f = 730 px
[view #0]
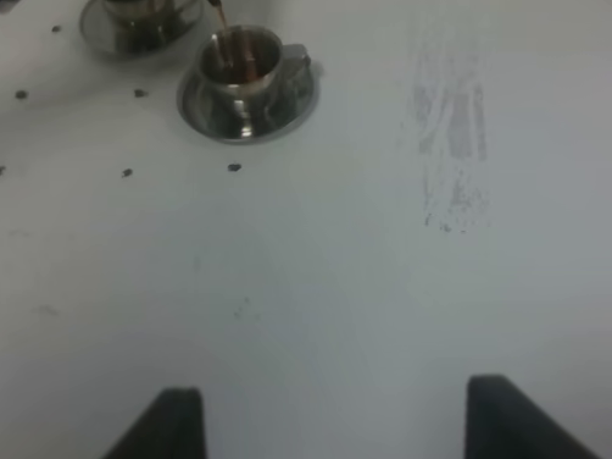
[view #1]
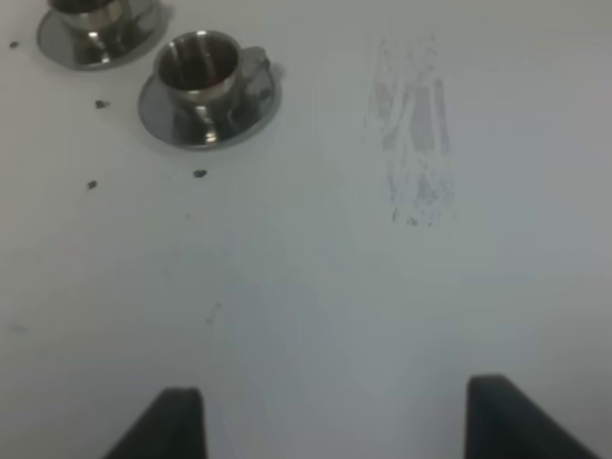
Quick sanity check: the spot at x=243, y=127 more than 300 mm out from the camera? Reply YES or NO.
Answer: YES
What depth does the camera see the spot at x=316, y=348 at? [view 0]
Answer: 381 mm
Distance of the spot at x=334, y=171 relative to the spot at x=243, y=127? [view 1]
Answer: 69 mm
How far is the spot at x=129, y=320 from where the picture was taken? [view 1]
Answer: 404 mm
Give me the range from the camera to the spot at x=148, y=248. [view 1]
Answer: 433 mm
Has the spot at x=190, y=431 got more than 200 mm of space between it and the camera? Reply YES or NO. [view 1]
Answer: NO
